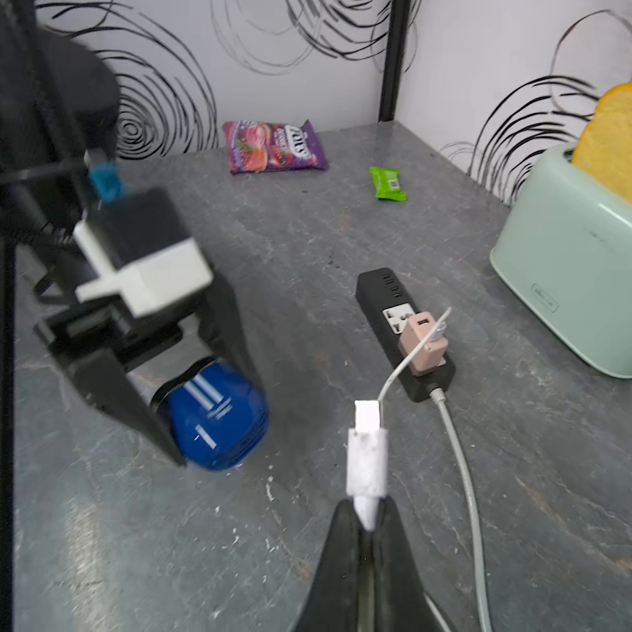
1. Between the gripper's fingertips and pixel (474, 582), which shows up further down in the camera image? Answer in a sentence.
In the camera image, pixel (474, 582) appears further down.
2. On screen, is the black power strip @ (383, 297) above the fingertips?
Yes.
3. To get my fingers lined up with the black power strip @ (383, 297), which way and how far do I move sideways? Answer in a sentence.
Laterally, the black power strip @ (383, 297) lies away from the gripper tips by 0.7 in to the right.
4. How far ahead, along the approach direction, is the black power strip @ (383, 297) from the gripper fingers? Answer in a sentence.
Looking down the gripper's axis, the fingertips are behind the black power strip @ (383, 297) by 12.4 in.
